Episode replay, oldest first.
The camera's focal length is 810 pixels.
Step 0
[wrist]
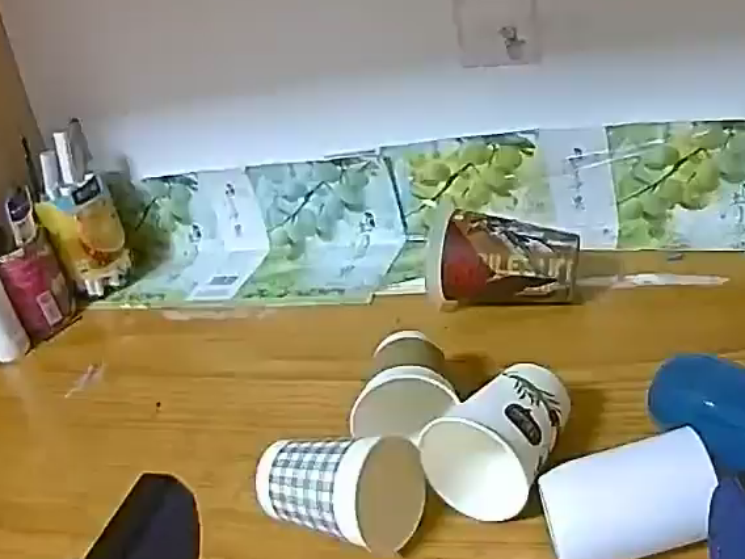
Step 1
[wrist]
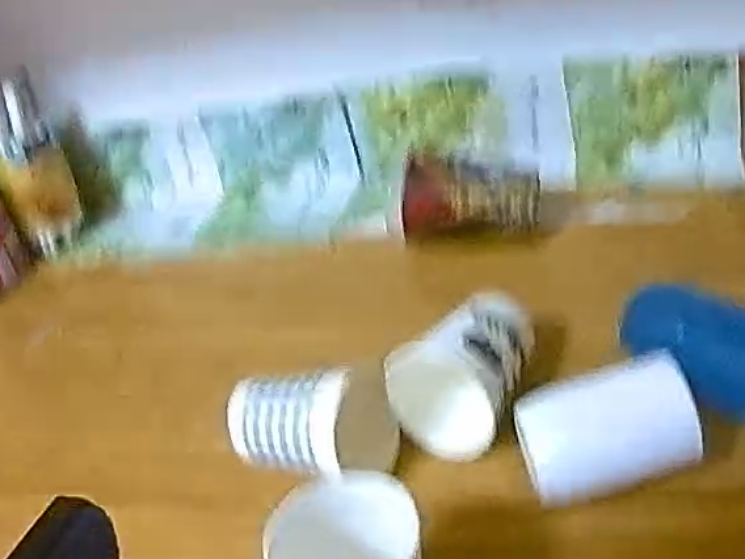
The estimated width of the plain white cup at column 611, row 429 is 65 millimeters.
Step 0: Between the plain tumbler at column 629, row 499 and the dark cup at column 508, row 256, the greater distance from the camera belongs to the dark cup.
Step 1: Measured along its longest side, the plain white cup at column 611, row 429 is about 94 millimeters.
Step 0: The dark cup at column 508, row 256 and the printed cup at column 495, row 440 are 214 millimeters apart.
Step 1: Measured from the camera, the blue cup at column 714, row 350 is 427 millimeters away.
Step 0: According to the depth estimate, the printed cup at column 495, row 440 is 435 millimeters from the camera.
